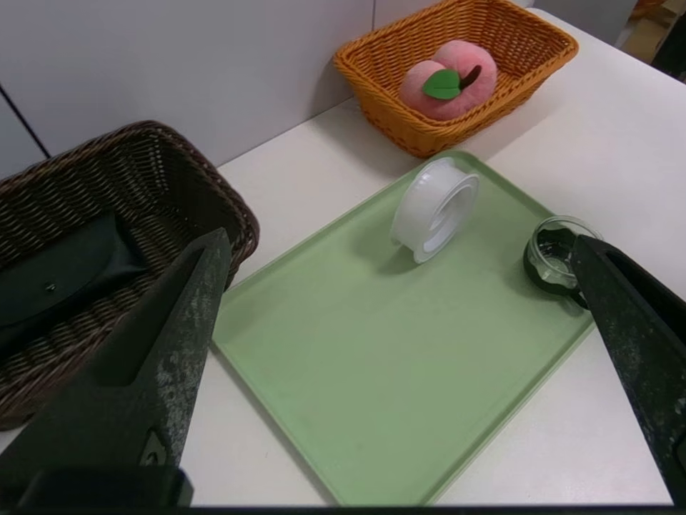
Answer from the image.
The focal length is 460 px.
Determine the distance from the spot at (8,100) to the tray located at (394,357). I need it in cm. ~39.5cm.
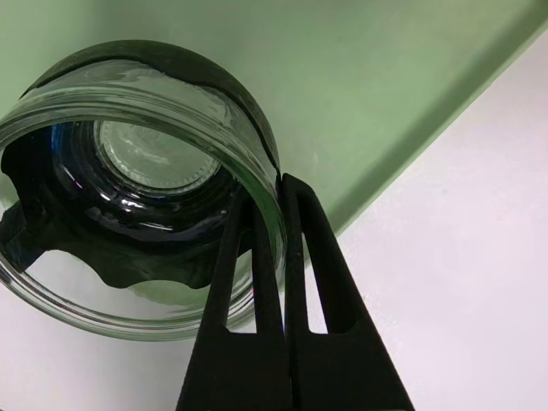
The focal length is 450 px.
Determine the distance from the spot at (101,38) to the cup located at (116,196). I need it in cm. ~10.8cm.
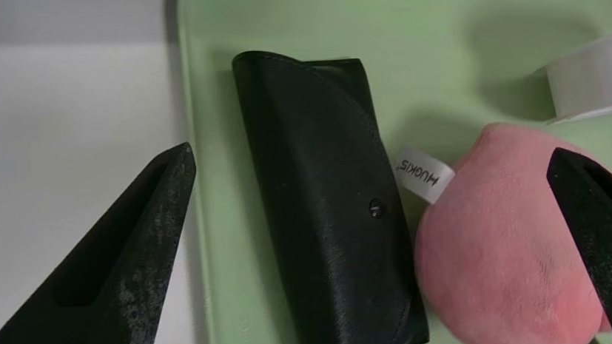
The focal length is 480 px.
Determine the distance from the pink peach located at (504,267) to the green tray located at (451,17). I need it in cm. ~16.6cm.
